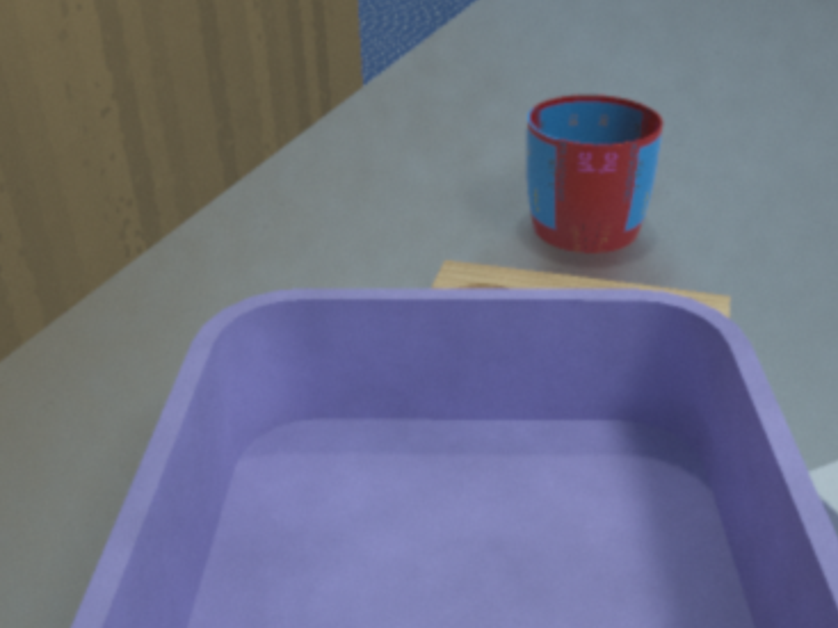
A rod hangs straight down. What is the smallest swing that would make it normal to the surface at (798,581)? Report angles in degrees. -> 90
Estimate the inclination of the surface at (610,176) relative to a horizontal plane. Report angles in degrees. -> 88
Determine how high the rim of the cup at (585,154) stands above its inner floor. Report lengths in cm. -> 6
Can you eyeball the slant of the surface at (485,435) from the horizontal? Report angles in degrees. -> 0
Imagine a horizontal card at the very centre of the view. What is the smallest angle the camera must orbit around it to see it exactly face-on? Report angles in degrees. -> 56
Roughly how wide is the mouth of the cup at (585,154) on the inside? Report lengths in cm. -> 7
